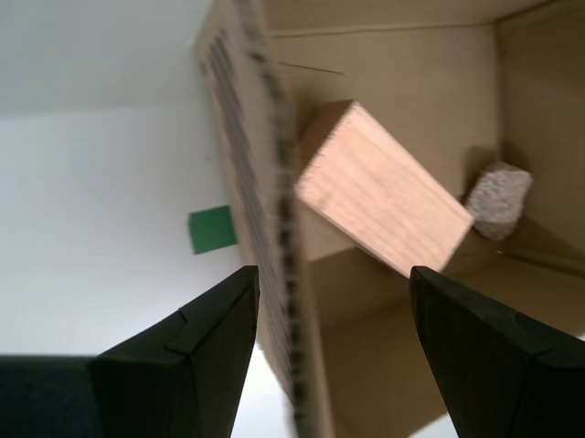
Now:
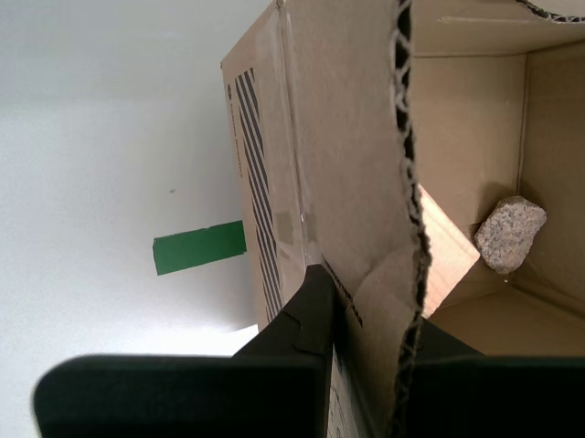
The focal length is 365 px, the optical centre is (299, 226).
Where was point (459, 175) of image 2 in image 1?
[440, 145]
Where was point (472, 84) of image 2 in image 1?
[443, 54]
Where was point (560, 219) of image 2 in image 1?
[546, 180]
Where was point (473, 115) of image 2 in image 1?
[448, 85]
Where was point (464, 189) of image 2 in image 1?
[448, 159]
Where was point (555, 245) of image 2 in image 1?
[544, 208]
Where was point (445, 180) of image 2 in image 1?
[427, 151]
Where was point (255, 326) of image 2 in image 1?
hidden
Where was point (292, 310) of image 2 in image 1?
on the gripper
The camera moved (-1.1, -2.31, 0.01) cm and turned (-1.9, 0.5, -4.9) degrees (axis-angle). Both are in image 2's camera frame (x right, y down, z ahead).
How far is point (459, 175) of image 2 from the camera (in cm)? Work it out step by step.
Same point in image 1: (440, 145)
Lens distortion: small
Corrected for the turn = (440, 145) rotated by (1.9, -0.5, 4.9) degrees = (444, 145)
Parallax in y = 145 − 175 = -30 px
Pixels from centre = 145 − 226 = -81 px
Depth = (focal length × move down − pixels from centre × move ahead) / parallax = (365 × (-2.31) − (-81) × 0.01) / (-30) = (-843.15 − (-0.81)) / (-30) = -842.34 / (-30) = 28.1 cm
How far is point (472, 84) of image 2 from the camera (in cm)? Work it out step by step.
Same point in image 1: (443, 54)
Lens distortion: small
Corrected for the turn = (443, 54) rotated by (1.9, -0.5, 4.9) degrees = (456, 53)
Parallax in y = 53 − 84 = -31 px
Pixels from centre = 53 − 226 = -173 px
Depth = (focal length × move down − pixels from centre × move ahead) / parallax = (365 × (-2.31) − (-173) × 0.01) / (-31) = (-843.15 − (-1.73)) / (-31) = -841.42 / (-31) = 27.1 cm
